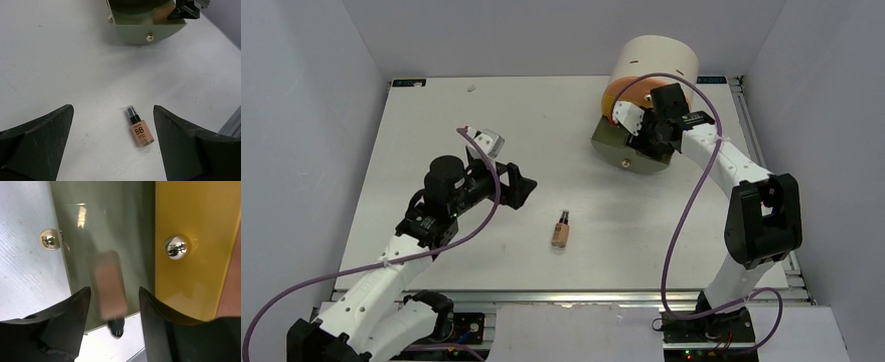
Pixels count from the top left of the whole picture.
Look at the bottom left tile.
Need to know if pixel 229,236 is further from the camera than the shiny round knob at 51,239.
no
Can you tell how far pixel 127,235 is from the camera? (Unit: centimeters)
24 centimeters
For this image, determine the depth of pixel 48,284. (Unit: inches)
9 inches
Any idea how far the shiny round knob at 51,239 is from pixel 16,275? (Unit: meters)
0.10 meters
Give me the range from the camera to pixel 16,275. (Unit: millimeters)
204 millimeters
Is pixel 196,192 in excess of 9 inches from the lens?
no
